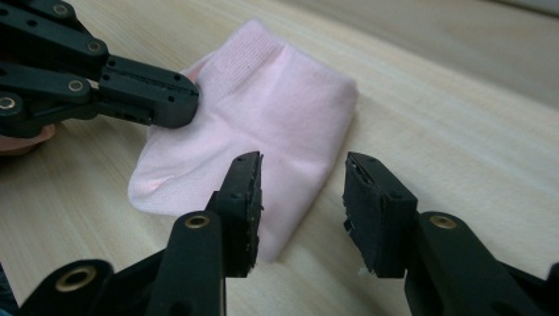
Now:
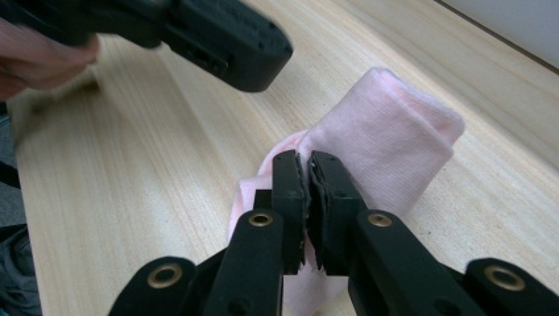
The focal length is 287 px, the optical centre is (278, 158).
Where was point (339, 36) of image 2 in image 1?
out of view
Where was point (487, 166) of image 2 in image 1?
[322, 47]
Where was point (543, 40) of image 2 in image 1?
out of view
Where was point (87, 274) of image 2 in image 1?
[35, 230]
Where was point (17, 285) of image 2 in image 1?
out of view
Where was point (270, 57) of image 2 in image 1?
moved
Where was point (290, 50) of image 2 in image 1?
moved
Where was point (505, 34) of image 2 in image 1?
out of view
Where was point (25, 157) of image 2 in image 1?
out of view
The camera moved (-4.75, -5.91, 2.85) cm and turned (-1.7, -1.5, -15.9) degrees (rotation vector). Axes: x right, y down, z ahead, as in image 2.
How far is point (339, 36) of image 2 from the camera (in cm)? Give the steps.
Same point in image 1: out of view, so can't triangulate
Estimated depth ≈ 16.9 cm
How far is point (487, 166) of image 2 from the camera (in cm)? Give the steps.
Same point in image 1: (322, 47)
Lens distortion: small
Corrected for the turn = (322, 47) rotated by (1.7, 1.5, 15.9) degrees = (361, 54)
Shift in x = 361 - 487 = -126 px
Pixels from centre = 361 - 278 = 83 px
Depth = (focal length × move right - pixels from centre × move ahead) / shift = (287 × (-4.75) - 83 × 2.85) / (-126) = (-1363.25 - 236.55) / (-126) = -1599.8 / (-126) = 12.7 cm
